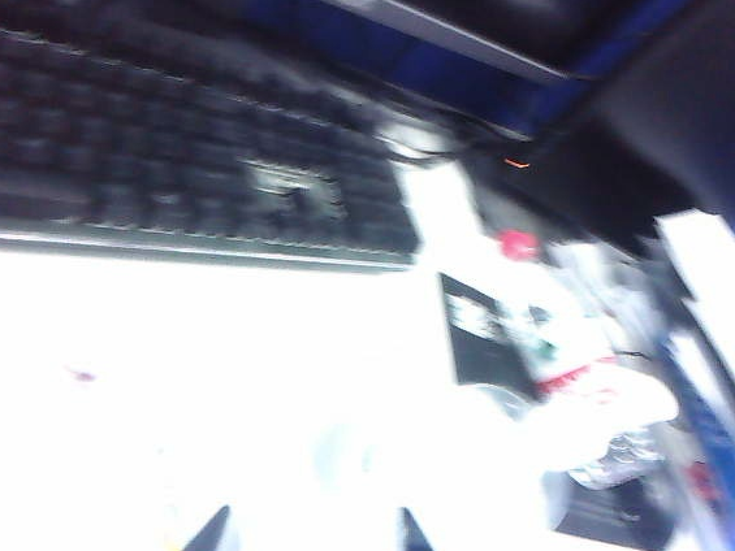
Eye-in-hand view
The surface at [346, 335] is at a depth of 39.1cm.
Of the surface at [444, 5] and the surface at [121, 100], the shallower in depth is the surface at [121, 100].
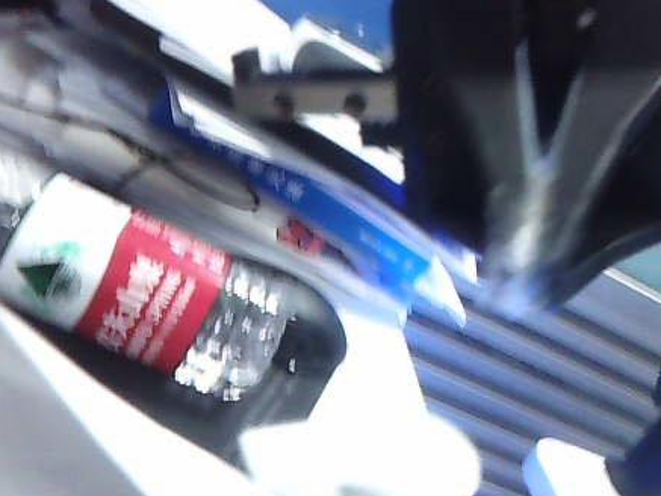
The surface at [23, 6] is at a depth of 55.8cm.
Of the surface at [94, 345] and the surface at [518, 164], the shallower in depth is the surface at [518, 164].
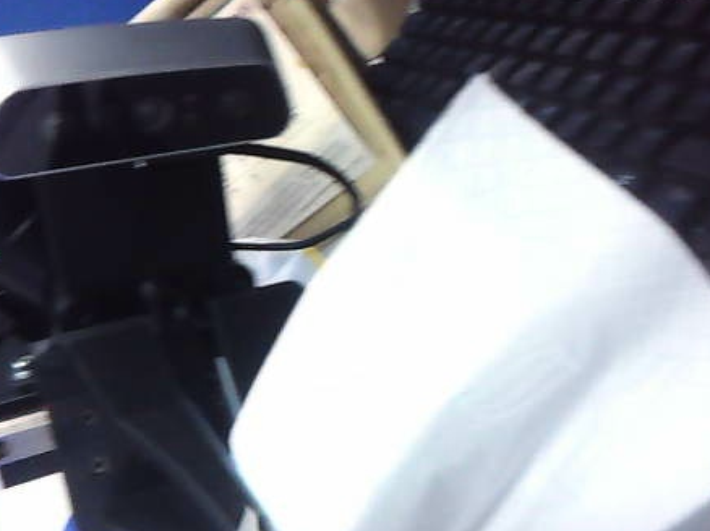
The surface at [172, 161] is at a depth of 19.3cm.
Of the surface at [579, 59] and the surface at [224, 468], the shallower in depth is the surface at [224, 468].
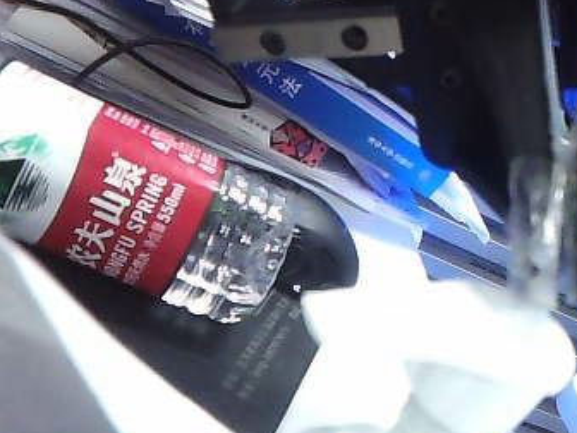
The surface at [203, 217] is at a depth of 31.4cm.
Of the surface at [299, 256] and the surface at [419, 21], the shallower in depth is the surface at [419, 21].
